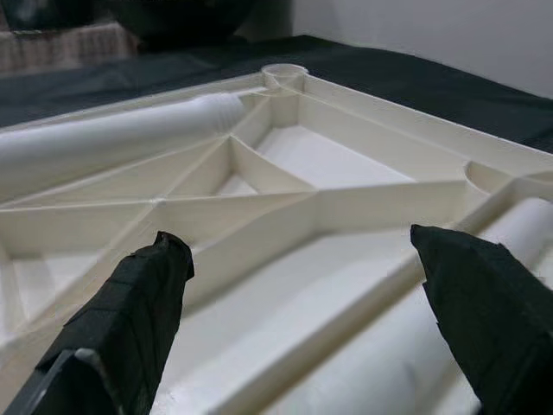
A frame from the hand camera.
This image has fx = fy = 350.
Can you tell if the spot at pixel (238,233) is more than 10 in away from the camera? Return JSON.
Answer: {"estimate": false}
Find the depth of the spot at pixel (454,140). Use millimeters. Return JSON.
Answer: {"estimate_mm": 288}
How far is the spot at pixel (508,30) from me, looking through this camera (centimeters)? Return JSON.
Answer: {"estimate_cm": 47.5}
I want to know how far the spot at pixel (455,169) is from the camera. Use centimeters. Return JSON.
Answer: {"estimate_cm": 25.5}
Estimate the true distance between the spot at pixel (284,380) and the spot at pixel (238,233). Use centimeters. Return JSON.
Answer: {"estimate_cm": 8.6}
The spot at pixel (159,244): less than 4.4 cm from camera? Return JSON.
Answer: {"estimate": false}
